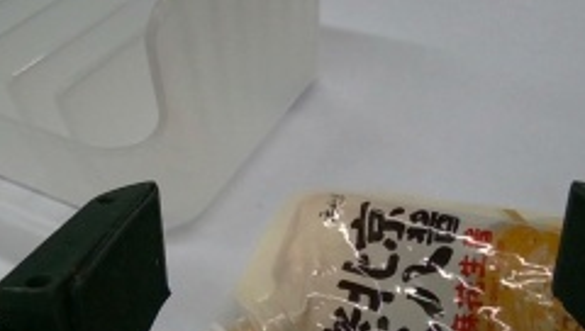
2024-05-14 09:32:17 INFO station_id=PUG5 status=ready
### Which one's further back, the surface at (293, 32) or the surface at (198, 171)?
The surface at (293, 32).

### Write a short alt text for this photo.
A wrapped package with printed characters sits between gripper fingers near a translucent plastic container.

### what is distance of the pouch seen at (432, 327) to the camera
15.4 cm.

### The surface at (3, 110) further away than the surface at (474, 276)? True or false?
True.

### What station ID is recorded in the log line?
PUG5

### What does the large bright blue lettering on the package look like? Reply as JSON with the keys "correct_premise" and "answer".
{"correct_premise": false, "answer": "The largest lettering on the package is black, not bright blue."}

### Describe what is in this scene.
A shiny, clear-wrapped package with printed characters lies on a pale surface between two dark gripper fingers. A whitish, translucent plastic container with a curved cut-out edge stands behind it at the upper left.

